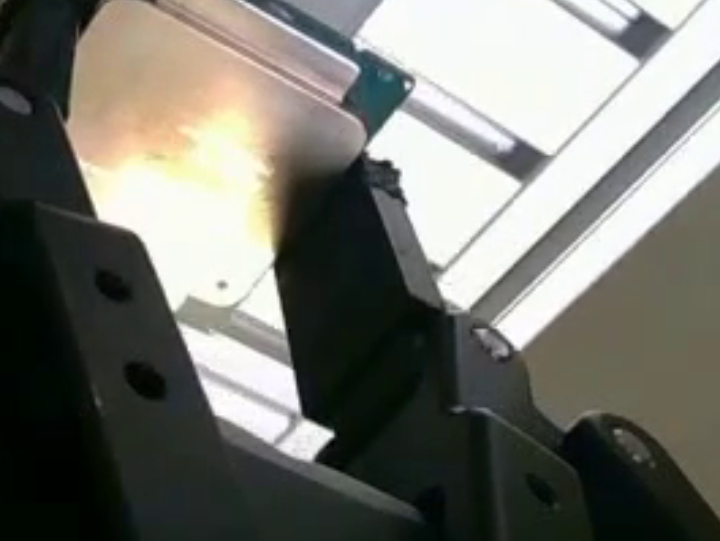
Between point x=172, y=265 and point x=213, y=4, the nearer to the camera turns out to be point x=213, y=4.
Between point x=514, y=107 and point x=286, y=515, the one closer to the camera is point x=286, y=515.
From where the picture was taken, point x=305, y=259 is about 6.0 inches away.
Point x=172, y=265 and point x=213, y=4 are 1.6 inches apart.
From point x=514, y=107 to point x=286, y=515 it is 7.4 inches.
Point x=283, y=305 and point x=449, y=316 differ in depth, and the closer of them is point x=449, y=316.
